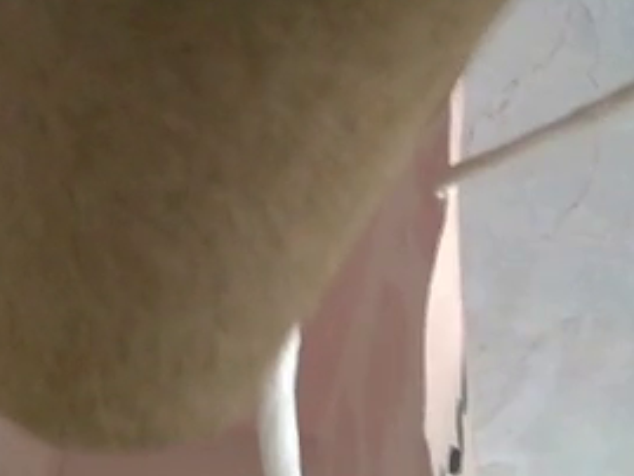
<question>distance the surface at (559, 453) and the surface at (602, 50)
No need to be exact.</question>
<answer>269 mm</answer>
<question>The surface at (547, 41) closer than the surface at (536, 312)? (yes/no)</question>
<answer>No</answer>
<question>How far from the camera would you say the surface at (10, 474) is? No need to be exact.</question>
<answer>381 mm</answer>
<question>Given the surface at (606, 215) and the surface at (559, 453), return the one farther from the camera.</question>
<answer>The surface at (606, 215)</answer>
<question>depth from camera for the surface at (602, 50)
No need to be exact.</question>
<answer>574 mm</answer>
<question>Estimate depth: the surface at (465, 314). No need to be exact.</question>
<answer>455 mm</answer>
